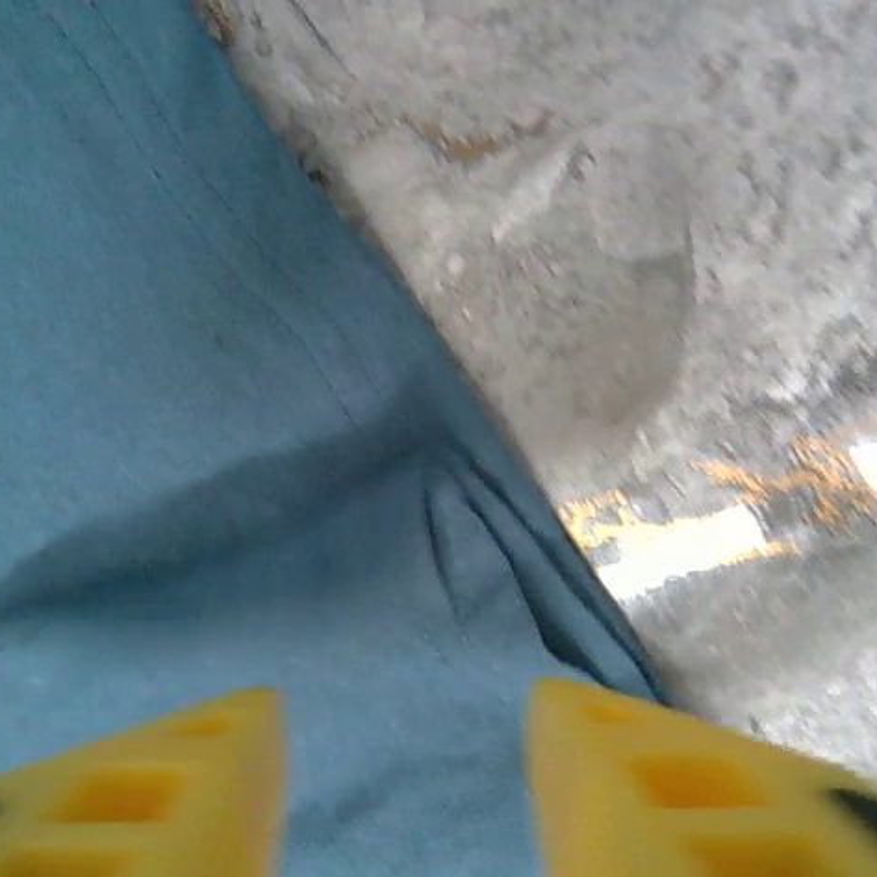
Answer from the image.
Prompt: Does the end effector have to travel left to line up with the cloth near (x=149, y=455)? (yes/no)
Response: yes

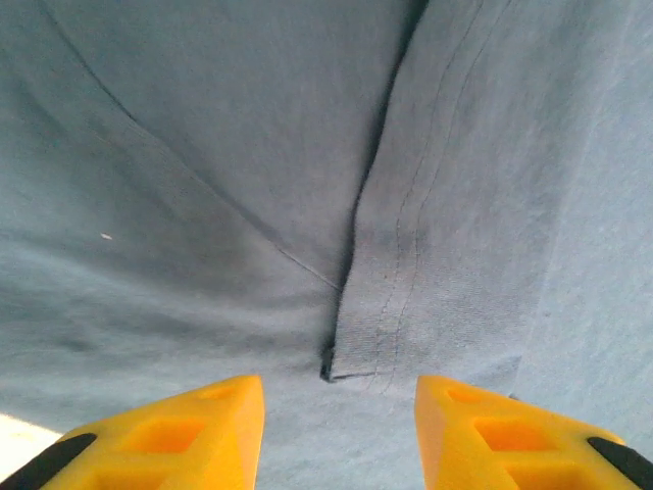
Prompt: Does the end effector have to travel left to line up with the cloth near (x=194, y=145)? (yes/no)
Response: yes

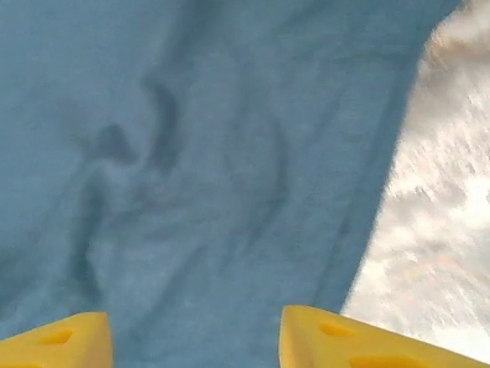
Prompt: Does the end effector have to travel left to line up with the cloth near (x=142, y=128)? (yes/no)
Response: yes

